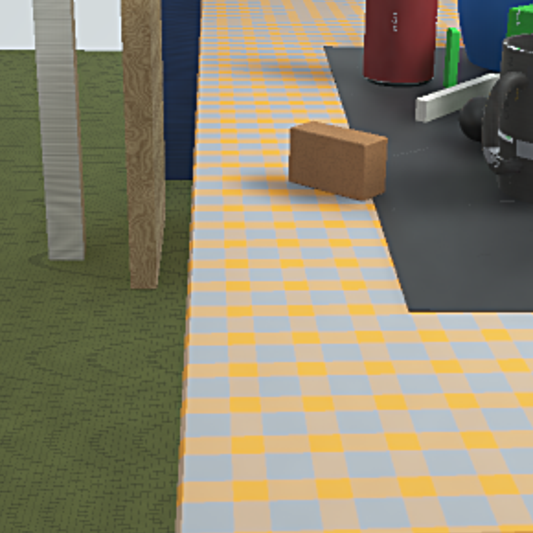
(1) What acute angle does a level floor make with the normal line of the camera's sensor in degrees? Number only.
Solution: 23
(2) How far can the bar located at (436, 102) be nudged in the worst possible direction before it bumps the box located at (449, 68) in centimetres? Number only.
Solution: 2.5
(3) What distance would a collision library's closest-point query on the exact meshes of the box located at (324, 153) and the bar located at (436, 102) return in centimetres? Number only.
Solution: 17.0
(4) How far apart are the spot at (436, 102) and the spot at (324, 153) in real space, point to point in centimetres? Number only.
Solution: 21.5
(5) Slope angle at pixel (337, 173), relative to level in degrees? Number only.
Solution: 90
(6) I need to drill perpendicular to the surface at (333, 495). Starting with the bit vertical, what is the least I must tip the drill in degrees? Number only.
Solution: 0
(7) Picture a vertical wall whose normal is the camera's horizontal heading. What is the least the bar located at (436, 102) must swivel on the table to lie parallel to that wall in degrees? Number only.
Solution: 52
